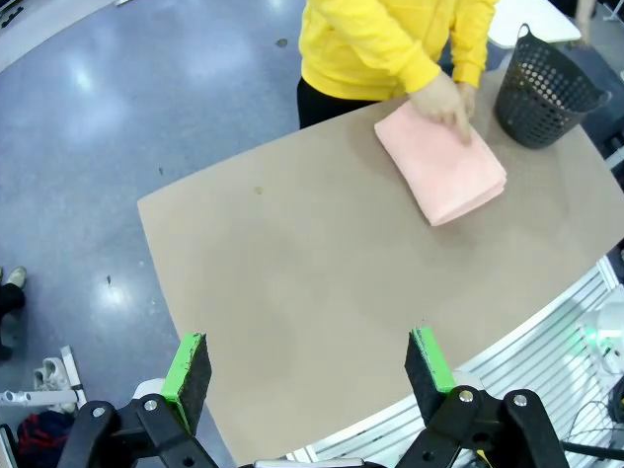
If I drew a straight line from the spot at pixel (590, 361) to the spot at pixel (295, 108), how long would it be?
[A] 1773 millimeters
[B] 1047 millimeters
A
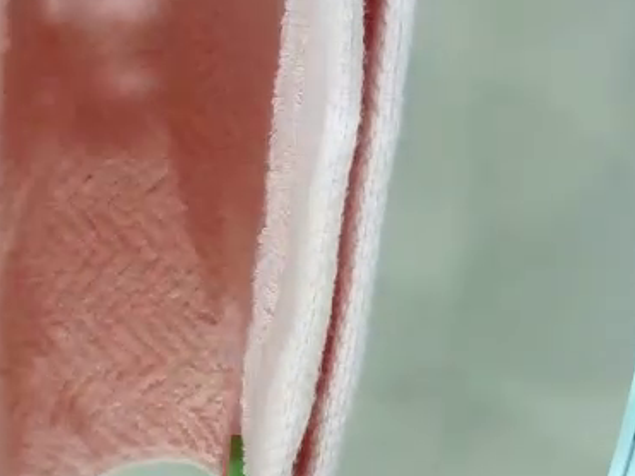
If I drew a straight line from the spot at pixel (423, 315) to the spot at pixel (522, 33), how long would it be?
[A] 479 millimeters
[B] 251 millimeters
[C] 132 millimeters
B
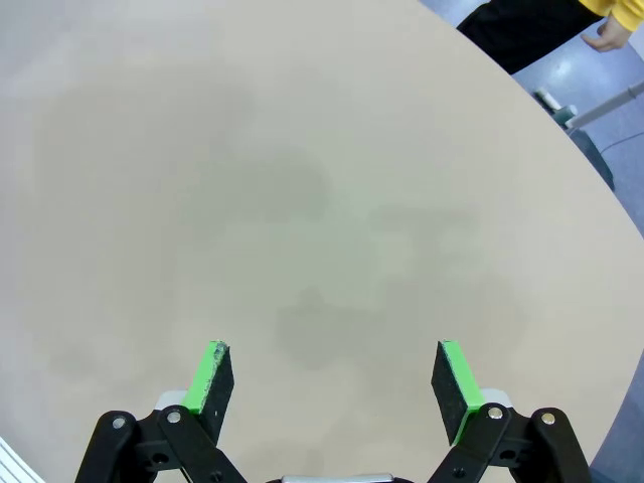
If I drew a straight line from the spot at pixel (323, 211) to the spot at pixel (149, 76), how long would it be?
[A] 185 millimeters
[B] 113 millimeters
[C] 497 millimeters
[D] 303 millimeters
A
